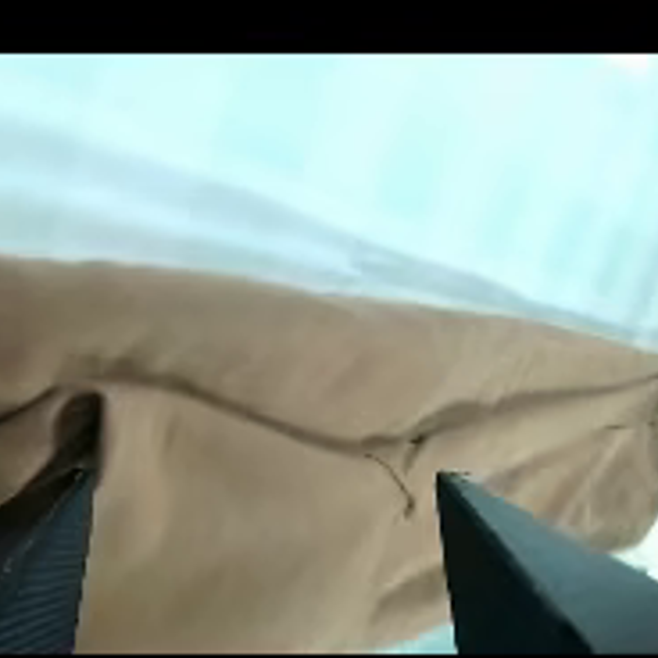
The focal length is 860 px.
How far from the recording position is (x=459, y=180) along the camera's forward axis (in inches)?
12.95

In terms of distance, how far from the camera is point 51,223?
0.197 meters

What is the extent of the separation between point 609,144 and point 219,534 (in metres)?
0.281

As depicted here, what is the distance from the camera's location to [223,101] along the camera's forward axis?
0.225 metres

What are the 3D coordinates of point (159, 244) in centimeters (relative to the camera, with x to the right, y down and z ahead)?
(-4.4, -2.2, 22.4)

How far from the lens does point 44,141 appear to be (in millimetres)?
189

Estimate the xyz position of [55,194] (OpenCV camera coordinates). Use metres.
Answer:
(-0.063, -0.031, 0.195)

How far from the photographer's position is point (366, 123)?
274 millimetres

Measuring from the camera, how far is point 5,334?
0.180 metres

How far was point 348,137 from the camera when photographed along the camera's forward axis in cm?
27.0

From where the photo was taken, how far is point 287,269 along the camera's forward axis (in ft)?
0.881

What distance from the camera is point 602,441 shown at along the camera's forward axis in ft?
1.832

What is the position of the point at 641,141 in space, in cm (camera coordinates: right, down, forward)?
(15.8, -9.5, 45.1)

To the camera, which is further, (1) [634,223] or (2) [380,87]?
(1) [634,223]

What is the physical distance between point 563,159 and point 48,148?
261 millimetres

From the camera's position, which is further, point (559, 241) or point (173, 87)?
point (559, 241)

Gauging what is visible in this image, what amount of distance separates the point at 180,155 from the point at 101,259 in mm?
34

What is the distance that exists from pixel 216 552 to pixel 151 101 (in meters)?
0.129

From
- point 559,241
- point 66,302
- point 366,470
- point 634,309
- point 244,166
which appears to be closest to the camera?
point 66,302

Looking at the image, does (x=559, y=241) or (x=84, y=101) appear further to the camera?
(x=559, y=241)

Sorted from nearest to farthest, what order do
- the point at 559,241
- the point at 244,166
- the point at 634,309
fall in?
the point at 244,166
the point at 559,241
the point at 634,309

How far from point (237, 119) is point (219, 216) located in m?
0.026

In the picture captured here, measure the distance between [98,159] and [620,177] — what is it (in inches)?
12.50
